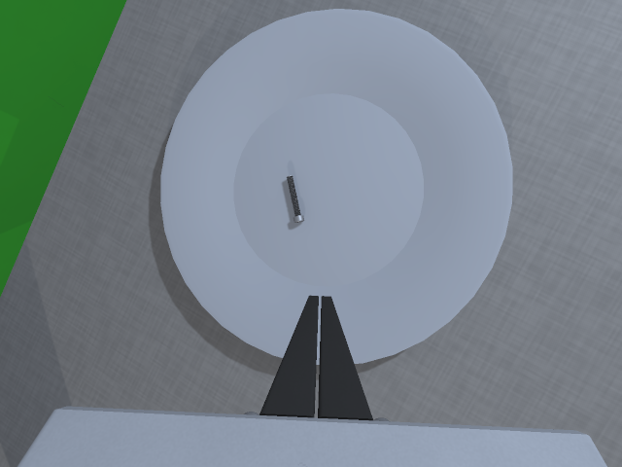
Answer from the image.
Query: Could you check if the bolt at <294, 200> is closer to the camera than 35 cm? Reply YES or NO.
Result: YES
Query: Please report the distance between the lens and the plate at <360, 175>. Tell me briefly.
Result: Close to 26.8 cm.
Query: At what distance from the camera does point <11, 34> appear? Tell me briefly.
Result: Roughly 50.4 cm from the viewpoint.
